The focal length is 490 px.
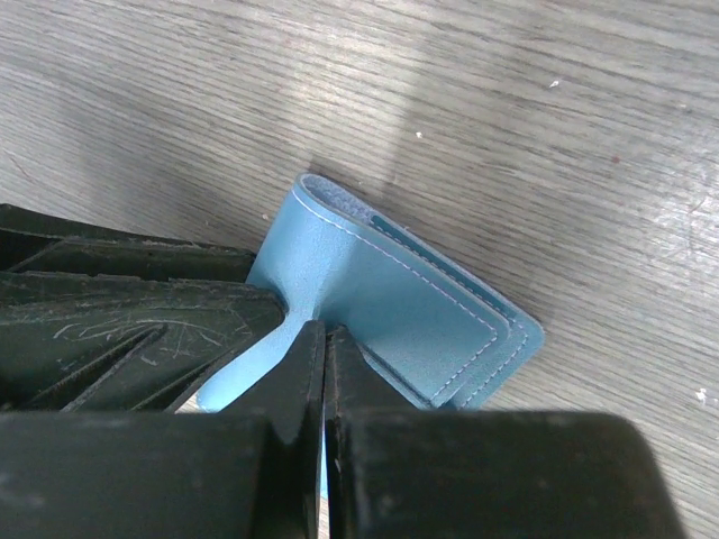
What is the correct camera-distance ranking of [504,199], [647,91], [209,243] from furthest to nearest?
[209,243] → [504,199] → [647,91]

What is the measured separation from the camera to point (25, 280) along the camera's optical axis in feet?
0.36

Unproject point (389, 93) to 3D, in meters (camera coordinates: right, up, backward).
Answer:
(0.007, 0.044, -0.123)

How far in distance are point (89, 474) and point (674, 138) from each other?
0.12 metres

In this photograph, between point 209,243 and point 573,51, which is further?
point 209,243

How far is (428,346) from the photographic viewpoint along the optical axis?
13.7 cm

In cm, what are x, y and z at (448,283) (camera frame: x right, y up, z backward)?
(2.3, -0.4, -12.8)

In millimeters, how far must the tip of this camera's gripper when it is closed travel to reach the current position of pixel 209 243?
53

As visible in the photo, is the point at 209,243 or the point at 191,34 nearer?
the point at 191,34

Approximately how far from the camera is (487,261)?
13.3cm

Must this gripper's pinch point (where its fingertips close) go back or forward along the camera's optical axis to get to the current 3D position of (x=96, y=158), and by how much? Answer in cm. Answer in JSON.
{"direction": "forward", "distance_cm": 2.0}

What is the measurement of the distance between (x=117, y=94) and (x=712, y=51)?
15.7 centimetres

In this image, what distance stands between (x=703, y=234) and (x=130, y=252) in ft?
0.47

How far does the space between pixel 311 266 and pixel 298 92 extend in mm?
48

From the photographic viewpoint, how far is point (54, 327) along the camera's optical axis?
0.370 feet

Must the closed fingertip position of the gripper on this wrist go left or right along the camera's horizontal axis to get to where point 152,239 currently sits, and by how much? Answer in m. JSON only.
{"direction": "left", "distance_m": 0.052}

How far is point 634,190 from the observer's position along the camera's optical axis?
11.3 cm

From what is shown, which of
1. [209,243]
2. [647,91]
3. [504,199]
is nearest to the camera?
[647,91]

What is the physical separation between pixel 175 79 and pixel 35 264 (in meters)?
0.07

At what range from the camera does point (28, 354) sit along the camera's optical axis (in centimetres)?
11.4

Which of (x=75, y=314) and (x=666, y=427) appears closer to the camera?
(x=75, y=314)

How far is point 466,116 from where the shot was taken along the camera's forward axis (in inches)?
4.67

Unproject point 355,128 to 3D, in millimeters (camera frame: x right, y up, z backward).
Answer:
(-1, 38, -130)

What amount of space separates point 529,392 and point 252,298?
0.09 metres

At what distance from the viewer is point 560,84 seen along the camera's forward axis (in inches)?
4.30

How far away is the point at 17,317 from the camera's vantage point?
10.2cm

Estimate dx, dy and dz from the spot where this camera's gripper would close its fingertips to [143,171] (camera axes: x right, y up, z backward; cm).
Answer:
(-6.3, 5.4, -1.4)
